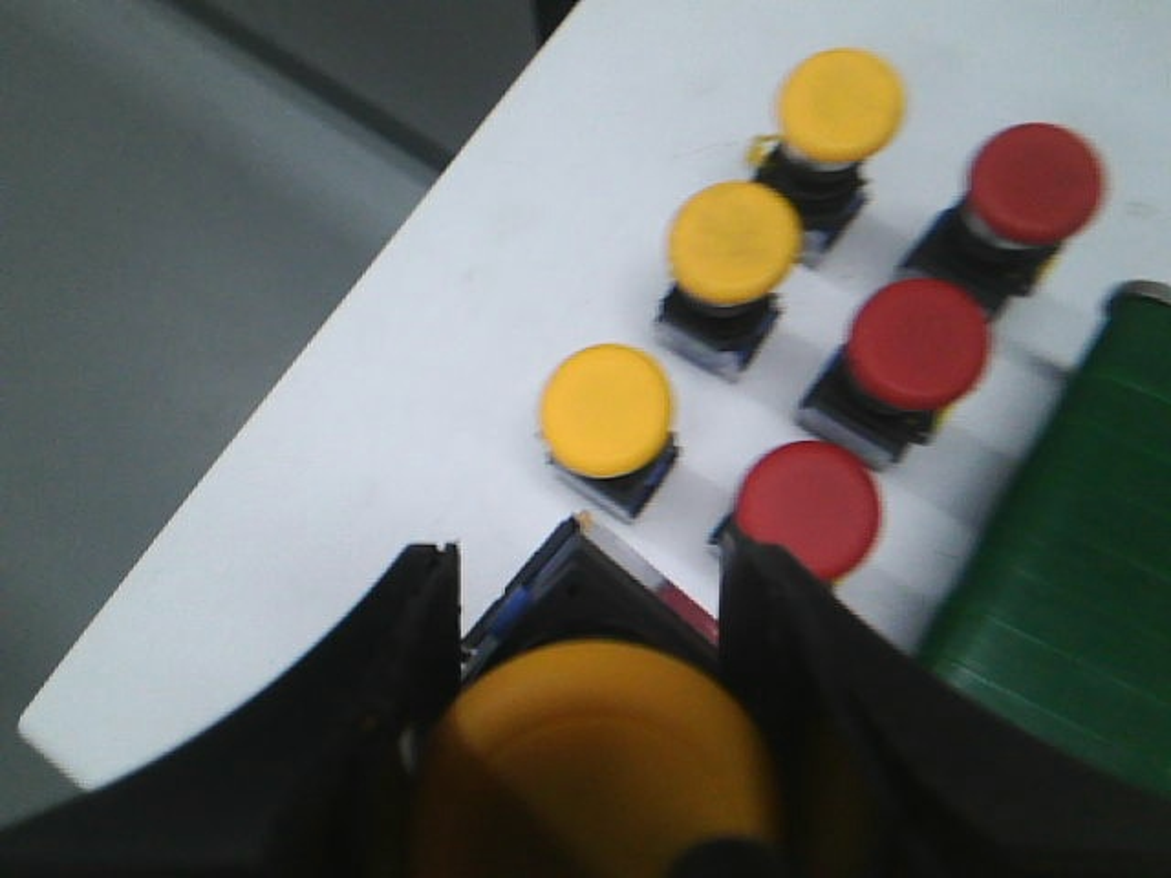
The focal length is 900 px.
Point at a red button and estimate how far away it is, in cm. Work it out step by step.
Location: (807, 502)
Opposite edges: (752, 468), (873, 537)
Apparent span = √((873 − 752)² + (537 − 468)²) = 139 px
Physical span ≈ 3.5 cm
Distance = focal length × physical span ÷ apparent span = 900 × 3.5 ÷ 139 = 22.7 cm
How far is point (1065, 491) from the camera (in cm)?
23.7
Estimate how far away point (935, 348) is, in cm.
24.5
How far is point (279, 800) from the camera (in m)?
0.06
